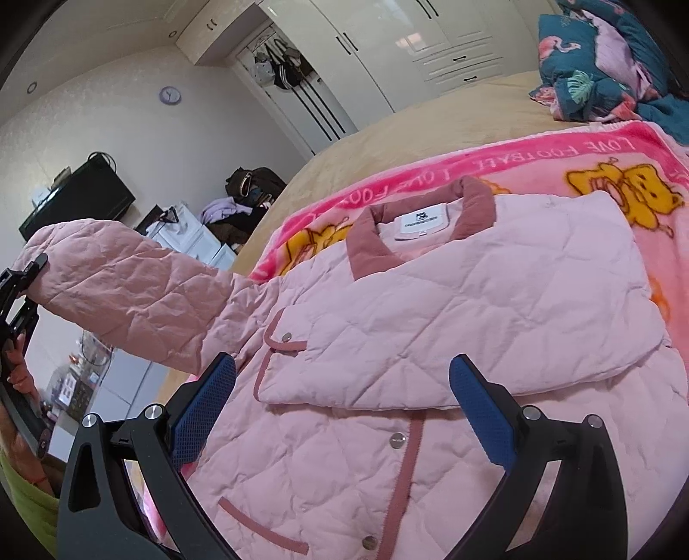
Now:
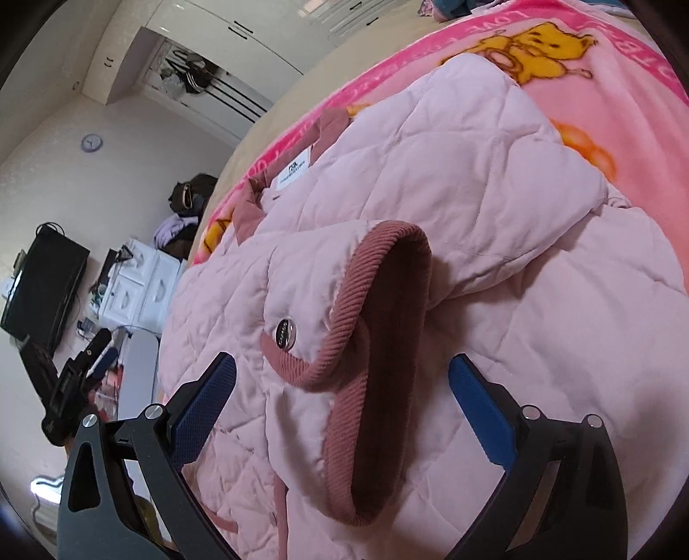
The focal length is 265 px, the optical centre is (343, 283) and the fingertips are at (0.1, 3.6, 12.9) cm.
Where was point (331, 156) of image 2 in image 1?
[498, 239]
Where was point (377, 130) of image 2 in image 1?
[545, 238]
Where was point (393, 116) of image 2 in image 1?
[558, 232]
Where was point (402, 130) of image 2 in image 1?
[567, 250]
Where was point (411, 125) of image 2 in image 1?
[574, 250]
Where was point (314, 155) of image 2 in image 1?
[460, 220]
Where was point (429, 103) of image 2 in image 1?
[585, 235]
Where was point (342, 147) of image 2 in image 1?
[512, 236]
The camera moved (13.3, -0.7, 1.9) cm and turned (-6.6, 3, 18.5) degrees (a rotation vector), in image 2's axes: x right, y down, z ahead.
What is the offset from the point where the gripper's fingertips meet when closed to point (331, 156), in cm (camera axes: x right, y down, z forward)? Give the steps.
Match in image 1: (498, 239)
Lens distortion: too large to triangulate
Estimated depth ≈ 21.7 cm
Right of the camera ≈ -1.0 cm
Down from the camera ≈ -11.3 cm
From the fingertips = (right, down, depth) − fingertips = (-1.0, -11.3, 21.7) − (0.1, 3.6, 12.9) = (-1.1, -14.9, 8.8) cm
Between the fingers? no
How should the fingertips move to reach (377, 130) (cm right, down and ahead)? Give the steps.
Match in image 1: (545, 238)
Lens distortion: too large to triangulate
Estimated depth ≈ 18.1 cm
Right of the camera ≈ 2.7 cm
Down from the camera ≈ -11.9 cm
From the fingertips = (right, down, depth) − fingertips = (2.7, -11.9, 18.1) − (0.1, 3.6, 12.9) = (2.6, -15.5, 5.2) cm
Between the fingers? no
